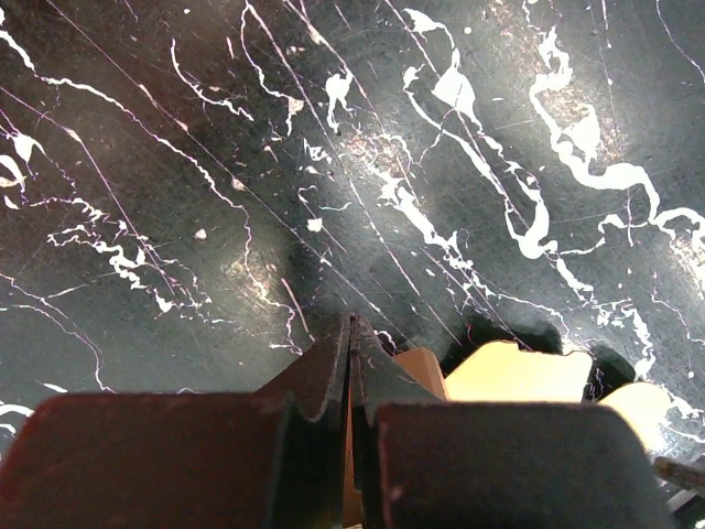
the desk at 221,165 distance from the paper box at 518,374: 16.7 cm.
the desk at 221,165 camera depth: 17.5 cm.
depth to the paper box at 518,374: 20.8 cm.
